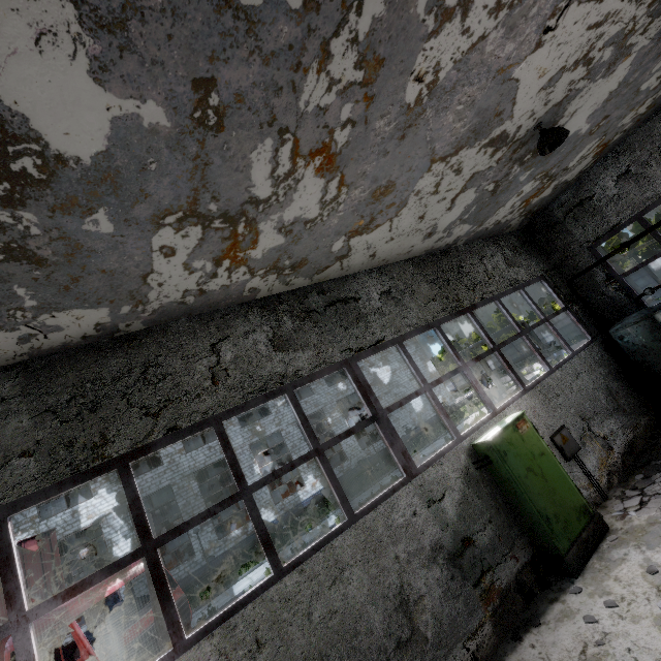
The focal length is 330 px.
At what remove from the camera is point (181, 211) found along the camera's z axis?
12.5 ft

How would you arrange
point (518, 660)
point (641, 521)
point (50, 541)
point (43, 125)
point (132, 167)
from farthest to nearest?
point (50, 541) → point (641, 521) → point (518, 660) → point (132, 167) → point (43, 125)

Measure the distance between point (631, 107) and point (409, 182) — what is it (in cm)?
624

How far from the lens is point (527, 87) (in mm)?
4965

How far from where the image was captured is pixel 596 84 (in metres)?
5.84

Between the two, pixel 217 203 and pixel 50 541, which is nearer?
pixel 217 203

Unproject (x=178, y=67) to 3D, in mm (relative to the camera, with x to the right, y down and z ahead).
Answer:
(-1202, -2074, 2607)

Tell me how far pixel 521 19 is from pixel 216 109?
12.2 feet

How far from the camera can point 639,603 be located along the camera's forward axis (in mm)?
4531

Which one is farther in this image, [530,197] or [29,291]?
[530,197]

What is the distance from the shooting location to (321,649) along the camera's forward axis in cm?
434

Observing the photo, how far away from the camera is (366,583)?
4867 millimetres

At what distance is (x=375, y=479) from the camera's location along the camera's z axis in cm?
2420

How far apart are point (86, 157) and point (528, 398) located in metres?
8.93

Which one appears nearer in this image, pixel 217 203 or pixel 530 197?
pixel 217 203

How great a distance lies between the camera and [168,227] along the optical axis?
393 centimetres

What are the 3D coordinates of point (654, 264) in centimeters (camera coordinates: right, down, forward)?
(3261, -660, 3328)

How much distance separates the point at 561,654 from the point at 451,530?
1.85 m

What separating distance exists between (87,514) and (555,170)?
3047cm

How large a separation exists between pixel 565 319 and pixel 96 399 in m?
49.3

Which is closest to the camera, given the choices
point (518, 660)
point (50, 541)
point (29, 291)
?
point (29, 291)

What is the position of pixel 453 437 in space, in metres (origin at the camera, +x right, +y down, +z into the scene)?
(2.50, 2.17, 6.70)

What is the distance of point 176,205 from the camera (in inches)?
146
